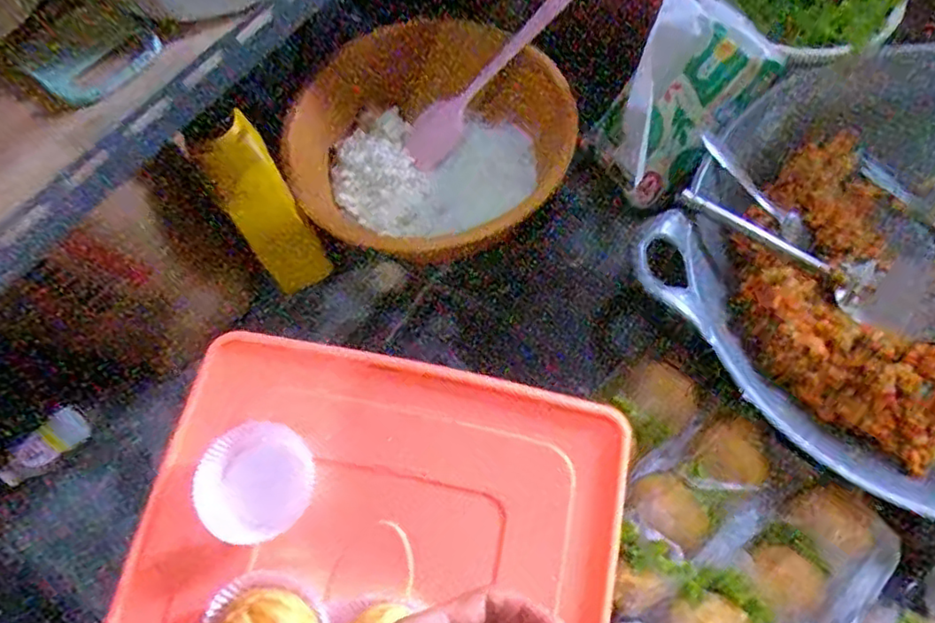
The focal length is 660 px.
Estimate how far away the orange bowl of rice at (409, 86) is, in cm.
68.4
